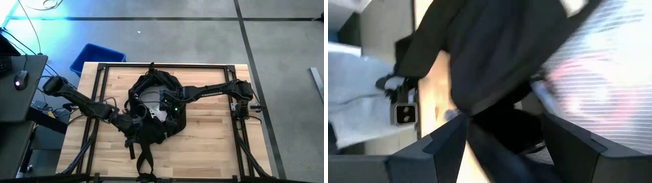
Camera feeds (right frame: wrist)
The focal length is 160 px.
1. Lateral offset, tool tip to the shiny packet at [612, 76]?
I'd say 4.4 inches to the right.
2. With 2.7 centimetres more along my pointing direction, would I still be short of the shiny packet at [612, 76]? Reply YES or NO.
YES
